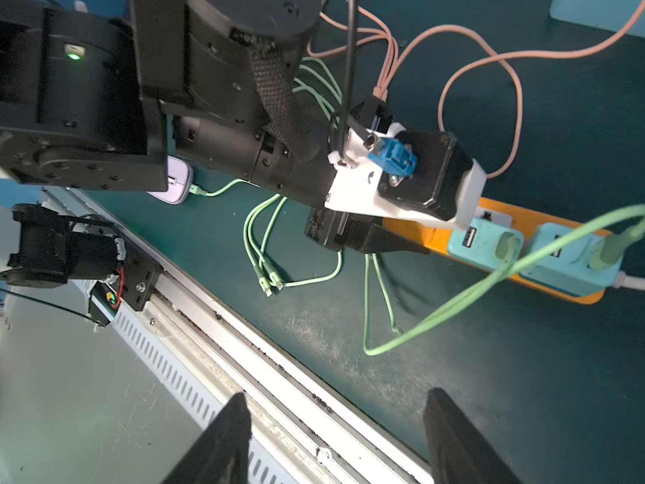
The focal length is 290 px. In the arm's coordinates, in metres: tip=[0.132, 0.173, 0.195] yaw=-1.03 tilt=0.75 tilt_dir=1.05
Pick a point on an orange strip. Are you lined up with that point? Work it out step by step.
Orange strip: pixel (523, 215)
Where the gripper would land if it went straight down: (418, 342)
Offset right in the picture ≈ 0.083 m
Offset up in the picture ≈ 0.092 m
Picture right, in the arm's axes = (cos(yaw), sin(yaw)) = (cos(-1.03), sin(-1.03)) = (0.515, -0.857)
Picture up, in the arm's axes = (-sin(yaw), cos(yaw)) = (0.857, 0.515)
Move = offset right × picture right + offset up × picture up = 0.083 × (0.515, -0.857) + 0.092 × (0.857, 0.515) = (0.122, -0.024) m
Goal = tip + move = (0.132, 0.173) + (0.122, -0.024) = (0.254, 0.149) m
Length of the move = √(0.122² + (-0.024)²) = 0.124 m
Lined up (within 0.02 m)? 0.124 ≥ 0.02, so no
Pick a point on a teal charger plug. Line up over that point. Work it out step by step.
Teal charger plug: pixel (474, 244)
Where the gripper would land if it went straight down: (418, 342)
Offset right in the picture ≈ 0.049 m
Offset up in the picture ≈ 0.070 m
Picture right, in the arm's axes = (cos(yaw), sin(yaw)) = (cos(-1.03), sin(-1.03)) = (0.515, -0.857)
Picture up, in the arm's axes = (-sin(yaw), cos(yaw)) = (0.857, 0.515)
Move = offset right × picture right + offset up × picture up = 0.049 × (0.515, -0.857) + 0.070 × (0.857, 0.515) = (0.085, -0.006) m
Goal = tip + move = (0.132, 0.173) + (0.085, -0.006) = (0.217, 0.167) m
Length of the move = √(0.085² + (-0.006)²) = 0.085 m
Lined up before the move (within 0.02 m)? 0.085 ≥ 0.02, so no
